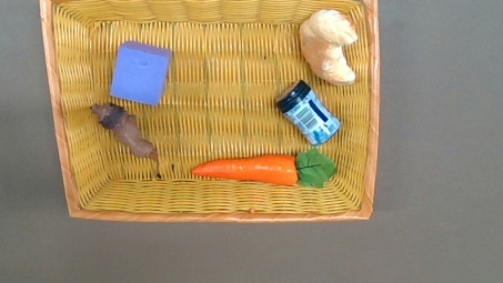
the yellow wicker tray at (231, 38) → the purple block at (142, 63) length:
5 inches
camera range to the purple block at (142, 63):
20 inches
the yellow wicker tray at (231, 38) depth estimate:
22 inches
